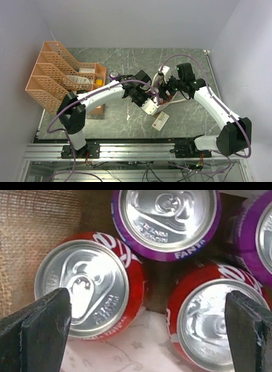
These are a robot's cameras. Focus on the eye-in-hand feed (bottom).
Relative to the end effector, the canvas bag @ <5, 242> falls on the left.
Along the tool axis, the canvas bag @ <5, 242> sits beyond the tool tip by 30 millimeters.
